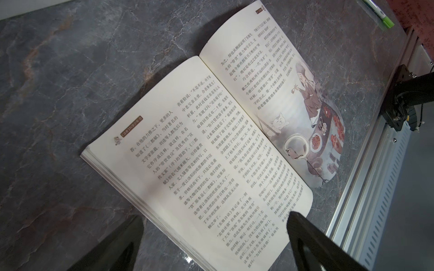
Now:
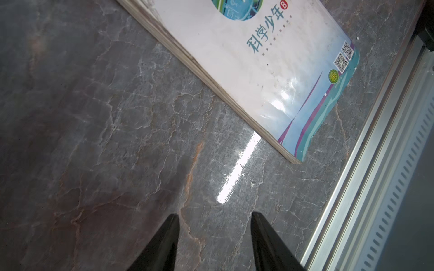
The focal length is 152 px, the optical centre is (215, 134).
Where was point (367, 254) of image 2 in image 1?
out of view
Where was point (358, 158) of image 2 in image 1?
[347, 197]
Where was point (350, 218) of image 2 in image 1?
[344, 247]
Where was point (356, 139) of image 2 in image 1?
[346, 182]
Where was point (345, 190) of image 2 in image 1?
[339, 223]
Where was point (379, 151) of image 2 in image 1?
[362, 194]
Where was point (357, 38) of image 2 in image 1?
[344, 110]
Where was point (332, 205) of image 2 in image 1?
[330, 234]
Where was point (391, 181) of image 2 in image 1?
[372, 221]
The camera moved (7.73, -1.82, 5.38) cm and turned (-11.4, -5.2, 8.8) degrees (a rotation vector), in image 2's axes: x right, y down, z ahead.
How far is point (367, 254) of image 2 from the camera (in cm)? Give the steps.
Same point in image 1: out of view, so can't triangulate
Estimated depth ≈ 22.5 cm
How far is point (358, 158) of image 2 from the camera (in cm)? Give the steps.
Same point in image 1: (347, 197)
Lens distortion: small
With the camera's turn undone = (347, 197) rotated by (11.4, 5.2, -8.8) degrees = (372, 146)
Shift in x = 372 - 358 = 14 px
Pixels from centre = 372 - 215 = 157 px
Depth = (focal length × move right - pixels from centre × move ahead) / shift = (152 × 7.73 - 157 × 5.38) / 14 = (1174.96 - 844.66) / 14 = 330.3 / 14 = 23.6 cm
